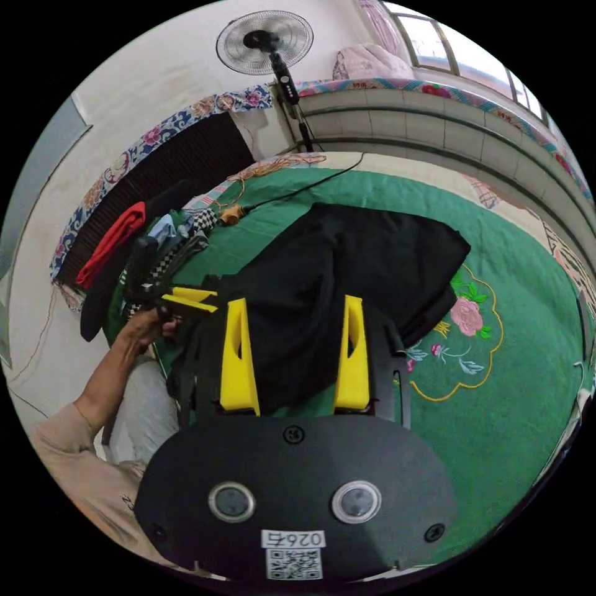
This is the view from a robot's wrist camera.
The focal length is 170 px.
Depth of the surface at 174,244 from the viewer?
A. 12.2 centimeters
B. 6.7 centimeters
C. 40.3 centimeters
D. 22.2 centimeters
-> C. 40.3 centimeters
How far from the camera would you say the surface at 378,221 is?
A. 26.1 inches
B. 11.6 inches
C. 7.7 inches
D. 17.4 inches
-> B. 11.6 inches
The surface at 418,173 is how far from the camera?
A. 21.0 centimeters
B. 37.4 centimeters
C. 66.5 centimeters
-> B. 37.4 centimeters
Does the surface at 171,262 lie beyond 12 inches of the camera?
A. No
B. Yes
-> B. Yes
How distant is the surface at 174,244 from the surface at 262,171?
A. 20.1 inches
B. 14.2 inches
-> A. 20.1 inches
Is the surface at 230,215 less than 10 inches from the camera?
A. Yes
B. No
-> B. No
